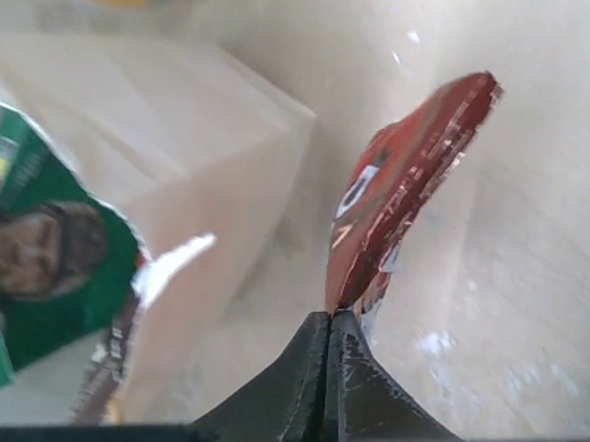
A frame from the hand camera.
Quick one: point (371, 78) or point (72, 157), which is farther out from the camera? Point (371, 78).
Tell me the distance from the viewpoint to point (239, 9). 20.5 inches.
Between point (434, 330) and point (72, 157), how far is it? 13.7 inches.
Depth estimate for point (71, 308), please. 18.5 inches.
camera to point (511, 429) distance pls 18.7 inches.
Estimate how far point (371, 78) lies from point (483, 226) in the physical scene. 6.2 inches.
